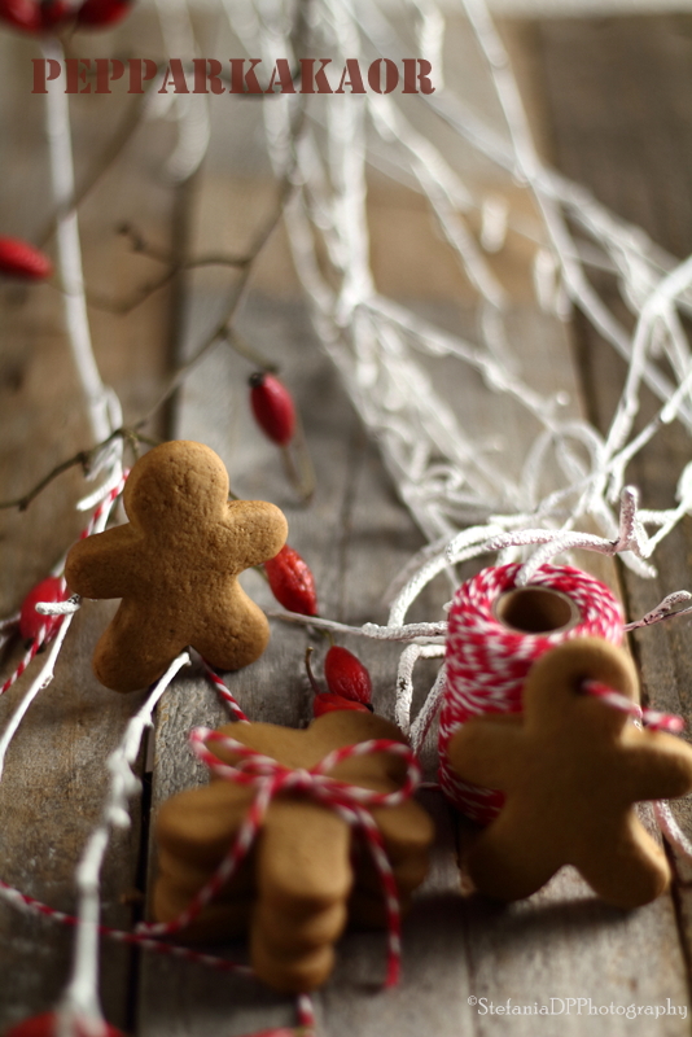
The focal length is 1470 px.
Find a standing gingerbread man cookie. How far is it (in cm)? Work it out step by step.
Pixel: (176, 569)
Edge pixels: (143, 686), (210, 450)
Size in the image = sqrt((210 - 143)^2 + (686 - 450)^2) = 245 px
Physical size ≈ 7.2 cm
Distance from the camera = focal length * physical size / size in the image = 1470 * 7.2 / 245 = 43.2 cm
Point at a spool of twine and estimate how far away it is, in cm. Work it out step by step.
Pixel: (509, 652)
Edge pixels: (439, 779), (561, 567)
Size in the image = sqrt((561 - 439)^2 + (779 - 567)^2) = 245 px
Physical size ≈ 6.6 cm
Distance from the camera = focal length * physical size / size in the image = 1470 * 6.6 / 245 = 39.6 cm
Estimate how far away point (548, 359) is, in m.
0.599
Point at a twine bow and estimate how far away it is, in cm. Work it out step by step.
Pixel: (322, 795)
Edge pixels: (195, 753), (402, 803)
Size in the image = sqrt((402 - 195)^2 + (803 - 753)^2) = 213 px
Physical size ≈ 5.4 cm
Distance from the camera = focal length * physical size / size in the image = 1470 * 5.4 / 213 = 37.3 cm
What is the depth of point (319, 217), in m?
0.640
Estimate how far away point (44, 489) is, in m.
0.529
